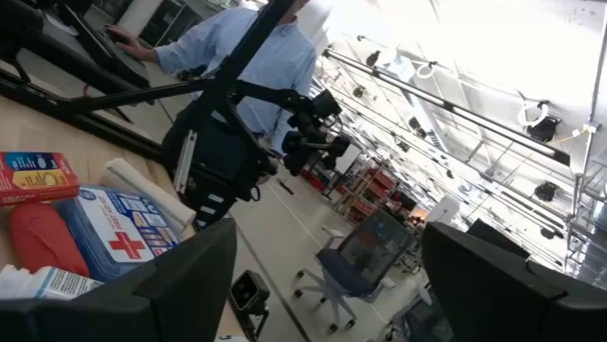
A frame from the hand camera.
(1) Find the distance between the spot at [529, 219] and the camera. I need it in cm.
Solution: 455
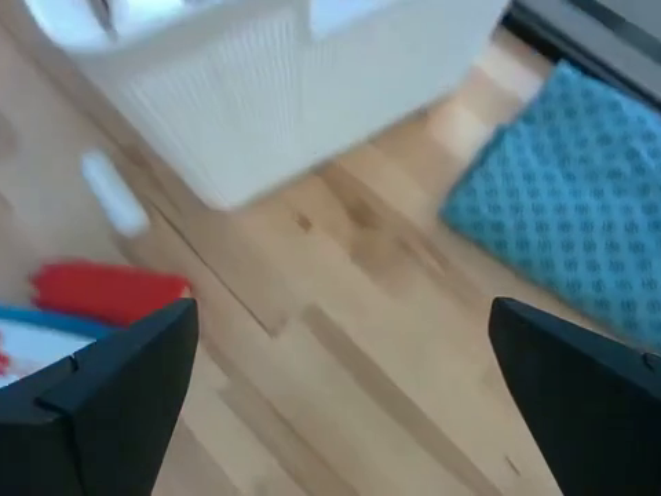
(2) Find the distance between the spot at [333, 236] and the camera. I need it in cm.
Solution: 37
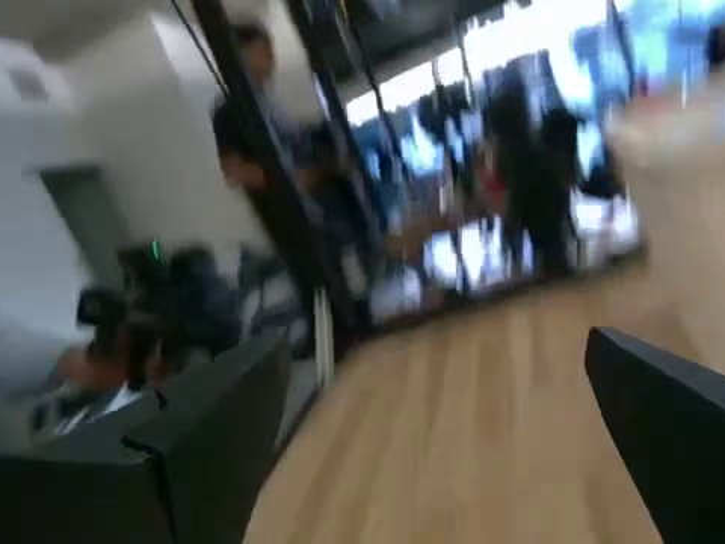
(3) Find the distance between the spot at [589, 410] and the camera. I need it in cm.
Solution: 42
